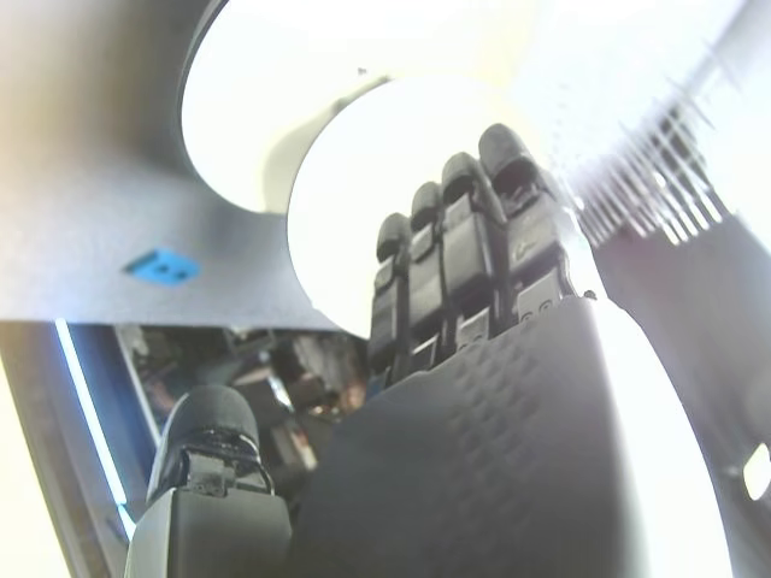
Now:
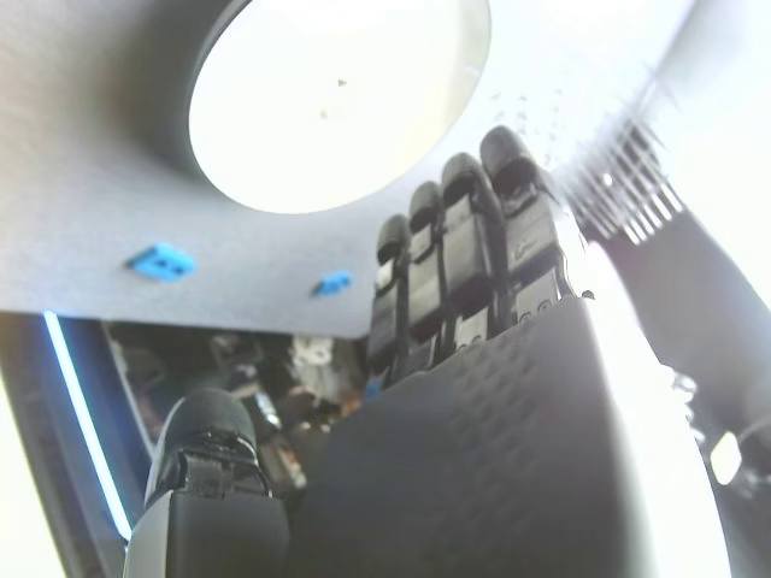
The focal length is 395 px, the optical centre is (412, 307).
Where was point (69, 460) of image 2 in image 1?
[75, 460]
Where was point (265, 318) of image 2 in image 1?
[275, 316]
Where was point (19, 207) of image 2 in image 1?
[0, 215]
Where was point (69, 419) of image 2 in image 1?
[75, 417]
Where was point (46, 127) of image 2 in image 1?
[20, 128]
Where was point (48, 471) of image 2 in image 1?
[54, 472]
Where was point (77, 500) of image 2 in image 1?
[84, 501]
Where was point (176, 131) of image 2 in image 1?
[171, 130]
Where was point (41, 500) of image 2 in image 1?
[47, 502]
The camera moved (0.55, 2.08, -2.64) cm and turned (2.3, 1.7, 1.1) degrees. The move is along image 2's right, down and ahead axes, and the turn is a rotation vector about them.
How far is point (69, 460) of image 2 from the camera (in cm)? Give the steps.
In image 1: (75, 460)
Lens distortion: small
Without the rotation = (75, 460) rotated by (-2.3, -1.7, -1.1) degrees = (51, 490)
Parallax in y = 490 - 460 = 30 px
Pixels from centre = 490 - 307 = 183 px
Depth = (focal length * move down - pixels from centre * move ahead) / parallax = (395 * 2.08 - 183 * (-2.64)) / 30 = (821.6 - (-483.12)) / 30 = 1304.72 / 30 = 43.5 cm
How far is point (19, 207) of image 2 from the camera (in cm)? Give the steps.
In image 1: (0, 215)
Lens distortion: too large to triangulate
Estimated depth: about 21.0 cm
